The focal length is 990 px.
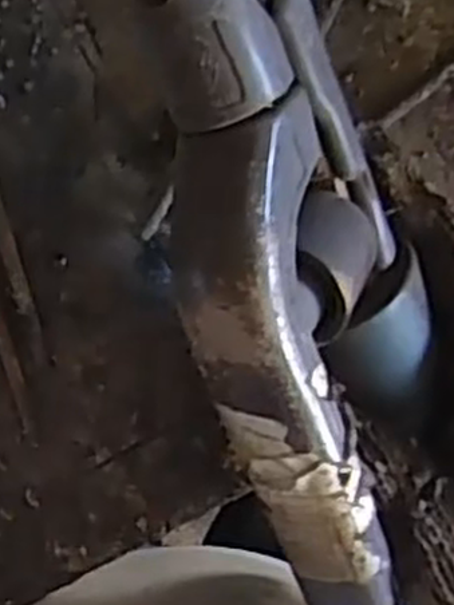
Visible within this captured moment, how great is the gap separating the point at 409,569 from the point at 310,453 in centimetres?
5.0

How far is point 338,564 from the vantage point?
0.766ft

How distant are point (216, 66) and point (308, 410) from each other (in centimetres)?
7.3

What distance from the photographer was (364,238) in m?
0.230

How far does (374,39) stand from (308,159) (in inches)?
4.93

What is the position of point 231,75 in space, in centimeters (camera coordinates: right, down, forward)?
(0.0, -4.4, 19.6)

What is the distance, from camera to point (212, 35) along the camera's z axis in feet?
0.628

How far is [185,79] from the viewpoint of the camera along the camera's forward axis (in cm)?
19.7

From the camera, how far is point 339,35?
0.318 meters

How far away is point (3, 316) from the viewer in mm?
317

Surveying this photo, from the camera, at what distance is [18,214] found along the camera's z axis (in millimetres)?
319

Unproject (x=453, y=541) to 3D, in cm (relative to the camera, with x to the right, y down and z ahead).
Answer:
(5.4, 5.8, 24.2)

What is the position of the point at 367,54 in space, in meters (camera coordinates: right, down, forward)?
(0.043, -0.077, 0.321)

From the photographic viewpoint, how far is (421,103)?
322 mm

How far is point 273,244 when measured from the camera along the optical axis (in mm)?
201
